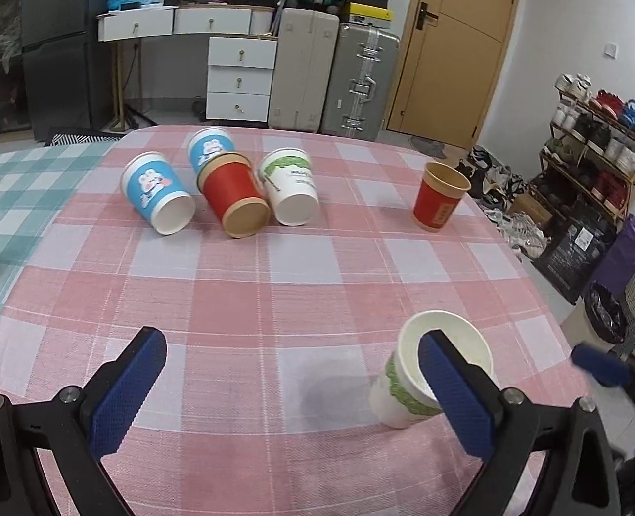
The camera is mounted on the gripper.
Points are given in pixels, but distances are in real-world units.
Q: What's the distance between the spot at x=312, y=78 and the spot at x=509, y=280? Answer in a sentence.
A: A string stretched from the spot at x=312, y=78 to the spot at x=509, y=280 would measure 4.8 feet.
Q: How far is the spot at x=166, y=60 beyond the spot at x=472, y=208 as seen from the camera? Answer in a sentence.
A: The distance from the camera to the spot at x=166, y=60 exceeds that to the spot at x=472, y=208 by 3.3 feet.
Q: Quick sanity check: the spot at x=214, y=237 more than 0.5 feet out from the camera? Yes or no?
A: Yes
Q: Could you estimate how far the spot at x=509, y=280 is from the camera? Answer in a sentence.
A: The image puts the spot at x=509, y=280 at a depth of 1.3 feet.
